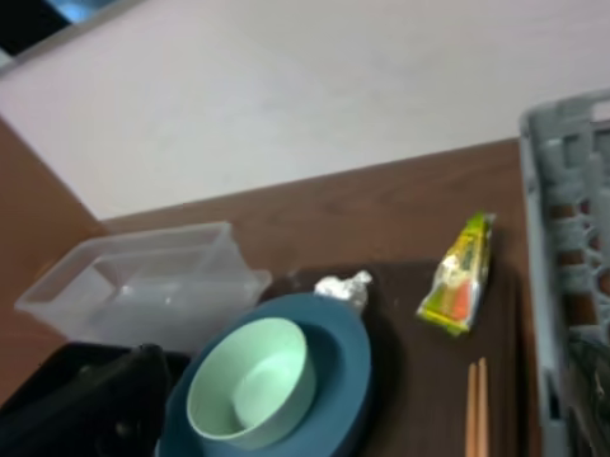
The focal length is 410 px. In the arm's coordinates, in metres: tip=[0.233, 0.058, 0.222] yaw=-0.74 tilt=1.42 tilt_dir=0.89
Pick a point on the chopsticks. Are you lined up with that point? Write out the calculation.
Chopsticks: at (474, 409)
Where the gripper would land if lowered straight down: below the image
Error right in the image: about -0.003 m
Error up in the image: about 0.122 m
Image right, in the arm's axes = (cos(yaw), sin(yaw)) = (cos(-0.74), sin(-0.74)) = (0.738, -0.674)
Image up, in the arm's axes = (-sin(yaw), cos(yaw)) = (0.674, 0.738)
Move = error right * image right + error up * image up = -0.003 * (0.738, -0.674) + 0.122 * (0.674, 0.738) = (0.080, 0.092) m
New position = tip + move = (0.233, 0.058) + (0.080, 0.092) = (0.313, 0.150) m
Distance to move = sqrt(0.080^2 + 0.092^2) = 0.122 m
Lined up (within 0.02 m)? 0.122 >= 0.02, so no
